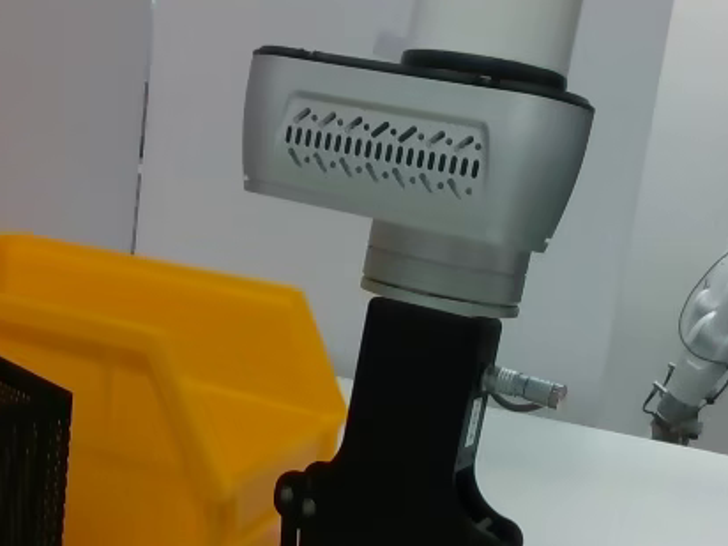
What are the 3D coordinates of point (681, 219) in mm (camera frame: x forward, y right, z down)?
(2413, 704, -117)

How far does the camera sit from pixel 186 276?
56.6 centimetres

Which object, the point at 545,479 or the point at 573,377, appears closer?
the point at 545,479

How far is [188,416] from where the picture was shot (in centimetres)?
42.7

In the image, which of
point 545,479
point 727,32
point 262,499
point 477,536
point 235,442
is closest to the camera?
point 477,536

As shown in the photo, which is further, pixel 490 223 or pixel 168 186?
pixel 168 186

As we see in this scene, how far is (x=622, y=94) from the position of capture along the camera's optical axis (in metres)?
0.810

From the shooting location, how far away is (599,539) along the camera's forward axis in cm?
58.6

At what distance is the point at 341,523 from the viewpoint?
1.171 feet

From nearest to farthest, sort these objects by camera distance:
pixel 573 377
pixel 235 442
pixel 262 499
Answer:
pixel 262 499 → pixel 235 442 → pixel 573 377

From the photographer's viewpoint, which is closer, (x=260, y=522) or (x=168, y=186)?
(x=260, y=522)

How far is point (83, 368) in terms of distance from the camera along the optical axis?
444 millimetres

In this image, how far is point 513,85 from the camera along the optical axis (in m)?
0.308

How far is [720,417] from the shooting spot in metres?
2.438

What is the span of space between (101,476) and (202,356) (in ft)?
0.403

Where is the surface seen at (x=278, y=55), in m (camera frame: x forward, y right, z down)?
(0.323, -0.025, -0.064)

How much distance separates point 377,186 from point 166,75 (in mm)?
590

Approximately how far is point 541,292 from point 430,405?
51.7 centimetres

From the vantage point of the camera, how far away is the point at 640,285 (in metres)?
2.455

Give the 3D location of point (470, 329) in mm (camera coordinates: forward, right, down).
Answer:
(332, 33, 18)

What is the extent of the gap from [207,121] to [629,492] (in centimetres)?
43.9

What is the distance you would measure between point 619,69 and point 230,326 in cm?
40.1

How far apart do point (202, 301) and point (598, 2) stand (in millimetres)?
411
